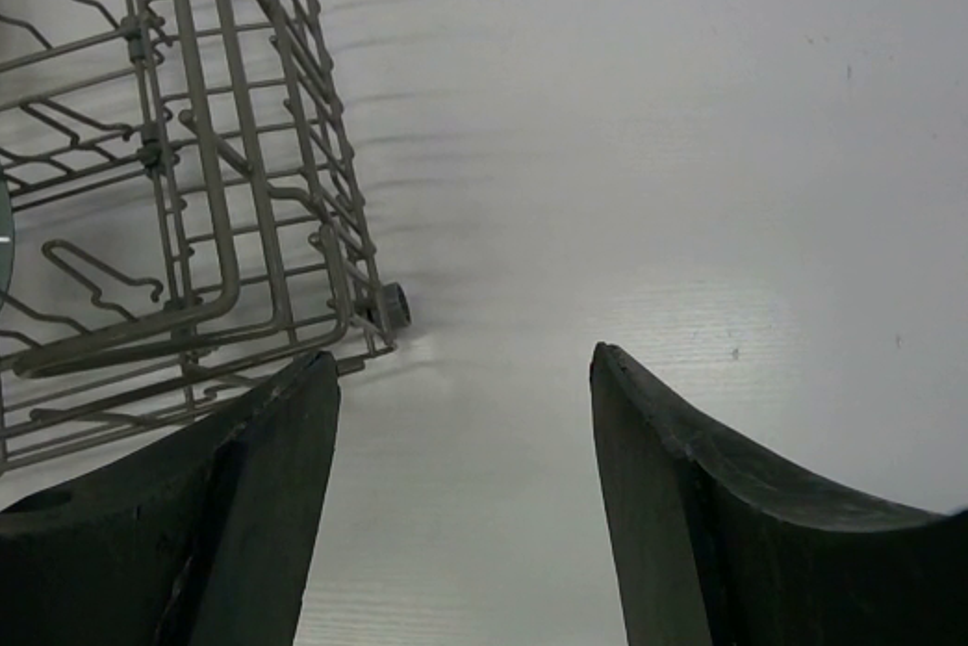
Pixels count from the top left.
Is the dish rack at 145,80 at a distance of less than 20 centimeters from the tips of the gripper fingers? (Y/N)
N
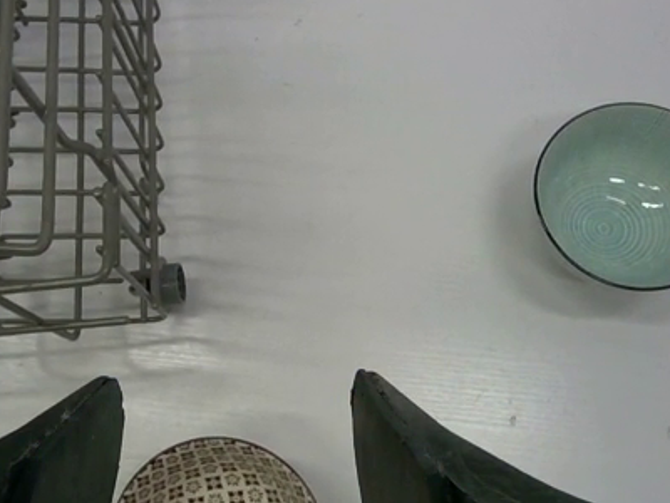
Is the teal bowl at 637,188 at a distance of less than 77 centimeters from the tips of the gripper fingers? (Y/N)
Y
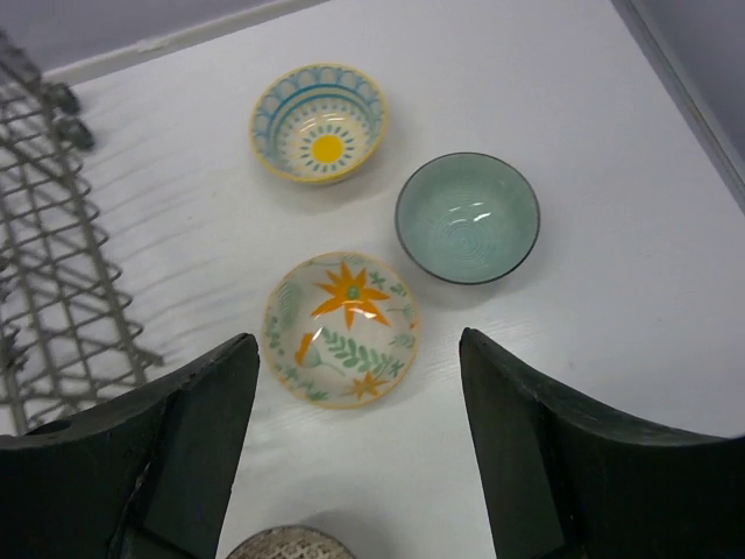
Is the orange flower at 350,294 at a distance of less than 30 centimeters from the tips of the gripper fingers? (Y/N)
Y
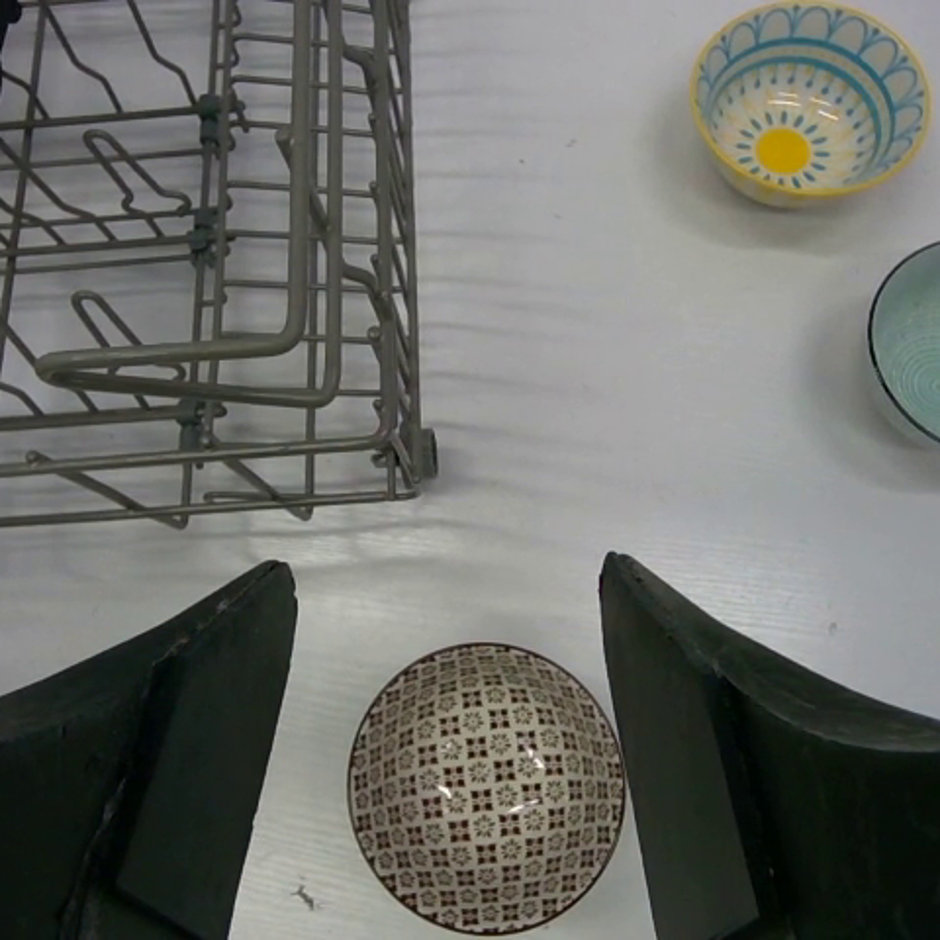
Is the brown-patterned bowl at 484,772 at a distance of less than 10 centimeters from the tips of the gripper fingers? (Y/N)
N
